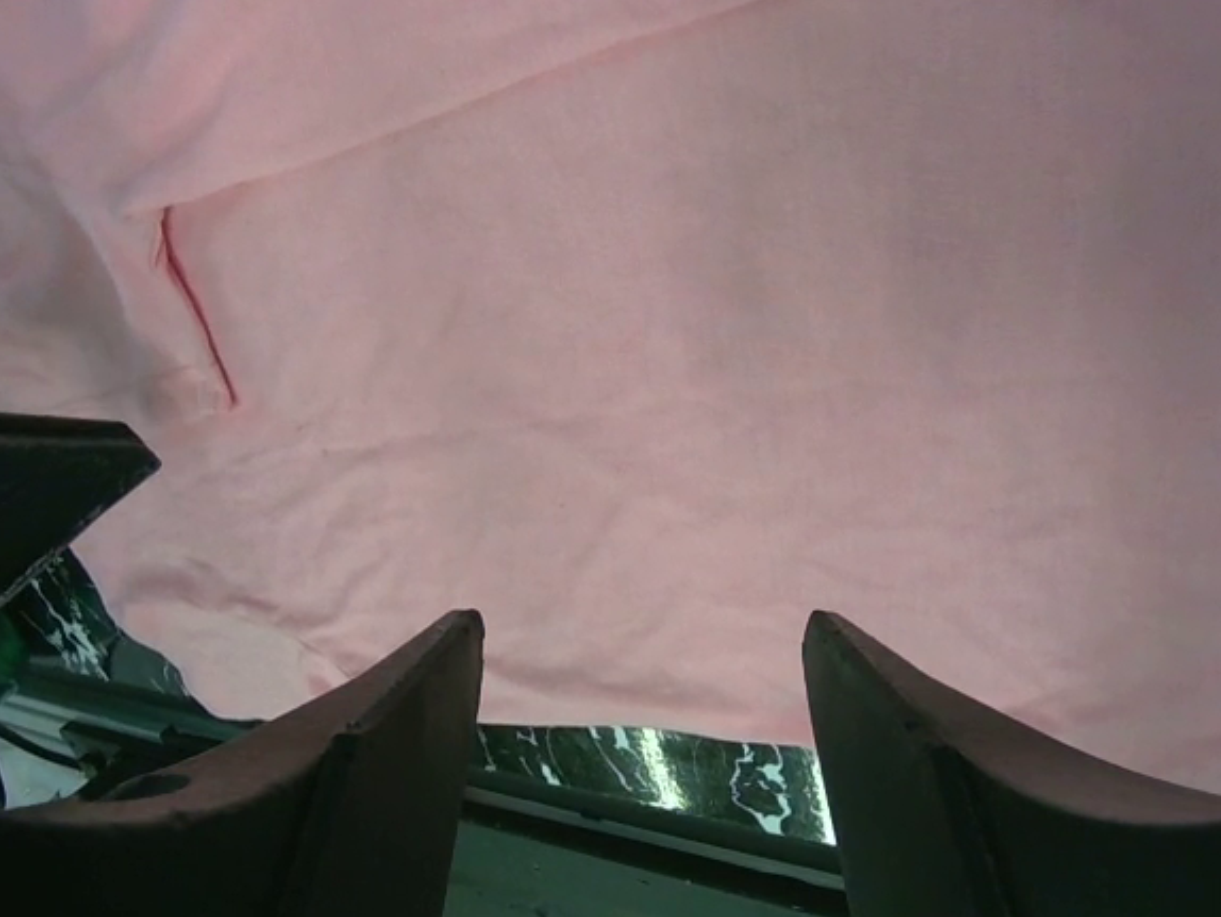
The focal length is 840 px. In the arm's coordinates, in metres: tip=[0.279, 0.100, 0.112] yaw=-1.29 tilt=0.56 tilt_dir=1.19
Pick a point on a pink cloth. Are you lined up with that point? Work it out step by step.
Pink cloth: at (649, 328)
Going straight down, the gripper lands at: (812, 414)
Gap right in the picture ≈ -0.049 m
Gap up in the picture ≈ 0.018 m
Picture right, in the arm's axes = (cos(yaw), sin(yaw)) = (cos(-1.29), sin(-1.29)) = (0.277, -0.961)
Picture up, in the arm's axes = (-sin(yaw), cos(yaw)) = (0.961, 0.277)
Move = gap right * picture right + gap up * picture up = -0.049 * (0.277, -0.961) + 0.018 * (0.961, 0.277) = (0.004, 0.052) m
New position = tip + move = (0.279, 0.100) + (0.004, 0.052) = (0.283, 0.152) m
Length of the move = sqrt(0.004^2 + 0.052^2) = 0.052 m
Lined up (within 0.02 m)? 0.052 >= 0.02, so no
